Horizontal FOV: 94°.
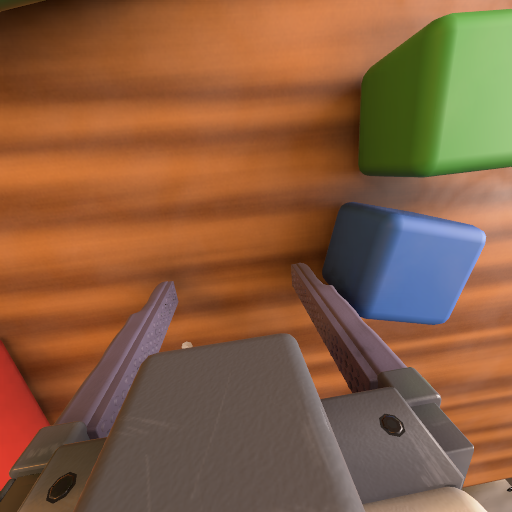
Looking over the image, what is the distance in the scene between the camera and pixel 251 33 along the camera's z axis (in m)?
0.129

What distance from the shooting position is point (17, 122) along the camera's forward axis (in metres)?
0.131

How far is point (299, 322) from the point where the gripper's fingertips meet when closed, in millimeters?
69

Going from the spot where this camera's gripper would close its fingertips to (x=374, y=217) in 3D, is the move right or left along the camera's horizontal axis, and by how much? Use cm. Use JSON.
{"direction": "right", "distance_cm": 7.6}

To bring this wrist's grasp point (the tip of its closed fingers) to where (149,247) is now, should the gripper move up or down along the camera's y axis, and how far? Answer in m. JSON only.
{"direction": "up", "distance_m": 0.025}

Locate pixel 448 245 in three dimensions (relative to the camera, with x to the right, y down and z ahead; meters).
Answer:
(0.095, -0.005, 0.117)

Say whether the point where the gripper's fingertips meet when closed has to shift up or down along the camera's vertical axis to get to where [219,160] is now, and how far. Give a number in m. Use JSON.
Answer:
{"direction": "up", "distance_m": 0.079}

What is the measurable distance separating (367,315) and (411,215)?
56mm

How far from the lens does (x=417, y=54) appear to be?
97 mm

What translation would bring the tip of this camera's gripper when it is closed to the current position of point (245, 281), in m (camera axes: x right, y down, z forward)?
(0.007, 0.000, 0.011)

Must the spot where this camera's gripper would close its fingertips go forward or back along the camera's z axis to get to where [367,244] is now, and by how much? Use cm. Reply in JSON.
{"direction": "back", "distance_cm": 4.2}

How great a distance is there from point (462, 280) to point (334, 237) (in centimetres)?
7.1

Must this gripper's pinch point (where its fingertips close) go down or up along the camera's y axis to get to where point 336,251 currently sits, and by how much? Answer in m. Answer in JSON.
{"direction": "up", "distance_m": 0.022}

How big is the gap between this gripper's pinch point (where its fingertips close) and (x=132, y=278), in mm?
73

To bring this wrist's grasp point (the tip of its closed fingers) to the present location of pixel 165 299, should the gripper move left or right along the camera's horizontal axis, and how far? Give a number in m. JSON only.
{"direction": "left", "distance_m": 0.039}

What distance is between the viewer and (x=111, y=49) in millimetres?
125

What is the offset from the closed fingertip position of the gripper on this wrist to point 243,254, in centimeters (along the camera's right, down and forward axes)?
(0.6, -2.0, 0.4)

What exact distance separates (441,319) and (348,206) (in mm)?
83

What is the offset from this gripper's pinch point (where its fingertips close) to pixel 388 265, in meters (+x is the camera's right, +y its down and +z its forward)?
(0.081, -0.014, -0.049)

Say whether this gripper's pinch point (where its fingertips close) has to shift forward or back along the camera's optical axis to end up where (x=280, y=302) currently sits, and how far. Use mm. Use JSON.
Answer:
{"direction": "forward", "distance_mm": 21}
